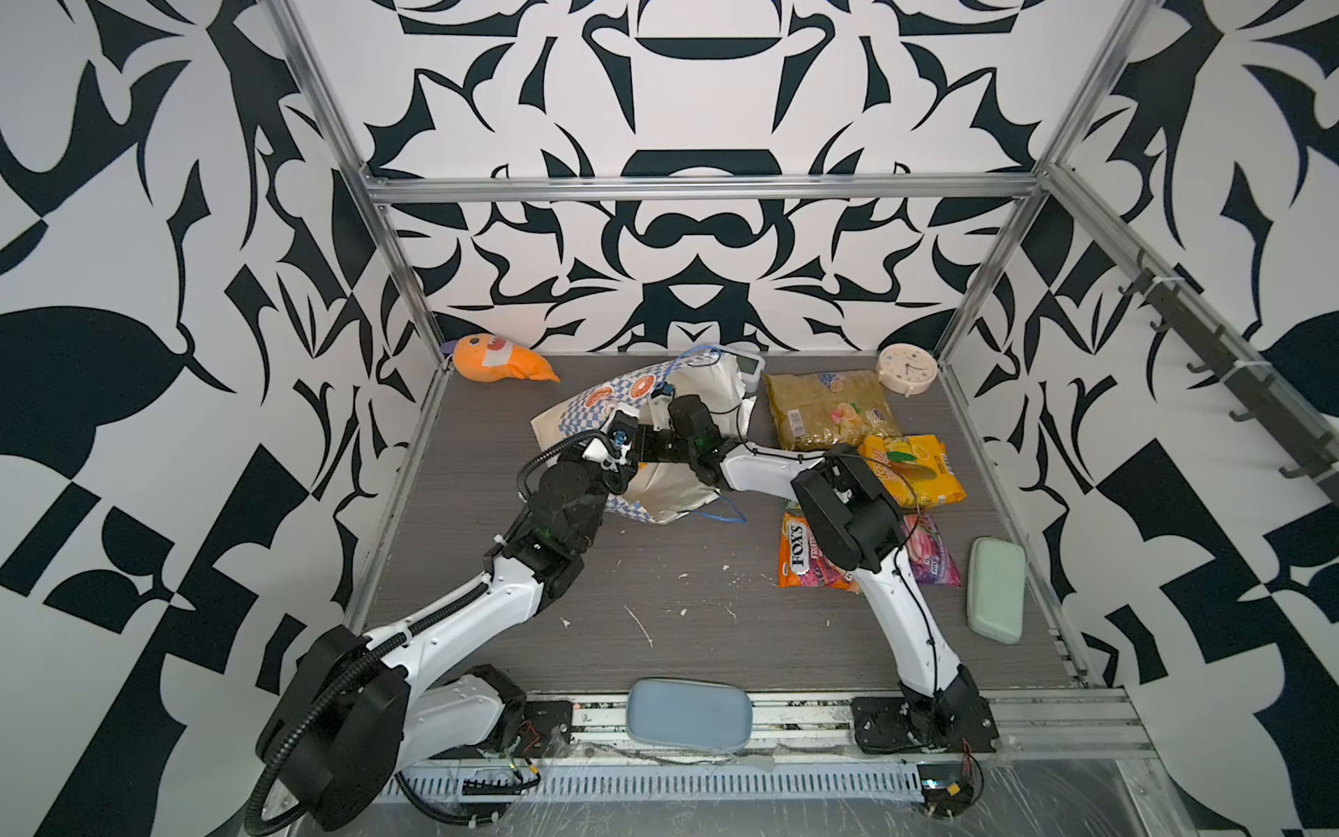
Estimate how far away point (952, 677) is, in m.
0.659
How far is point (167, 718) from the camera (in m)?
0.588
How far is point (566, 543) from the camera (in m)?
0.618
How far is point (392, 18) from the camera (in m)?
0.765
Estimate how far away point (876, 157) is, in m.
0.936
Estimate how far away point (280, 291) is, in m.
0.769
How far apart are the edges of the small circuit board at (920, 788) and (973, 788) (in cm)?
6.8
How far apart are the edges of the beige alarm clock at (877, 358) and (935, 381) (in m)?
0.130
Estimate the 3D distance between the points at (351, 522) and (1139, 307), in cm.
128.3
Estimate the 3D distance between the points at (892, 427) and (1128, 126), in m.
0.584
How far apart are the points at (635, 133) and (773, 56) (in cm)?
24.5
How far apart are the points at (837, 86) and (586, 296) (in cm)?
61.9
